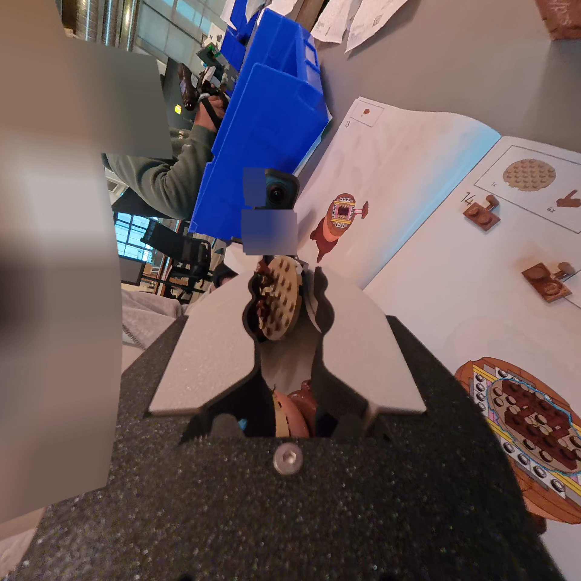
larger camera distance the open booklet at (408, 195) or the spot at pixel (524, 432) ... The open booklet at (408, 195).
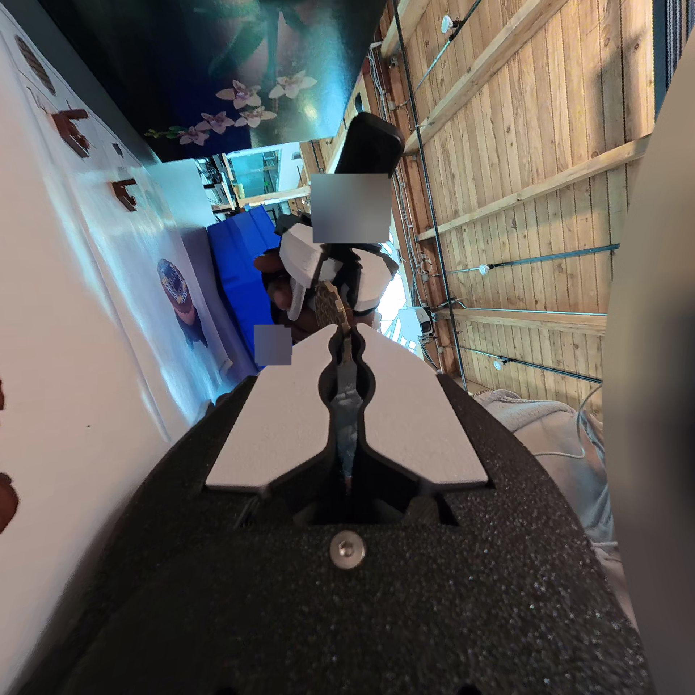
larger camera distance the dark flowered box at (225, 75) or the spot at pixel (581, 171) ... The spot at pixel (581, 171).
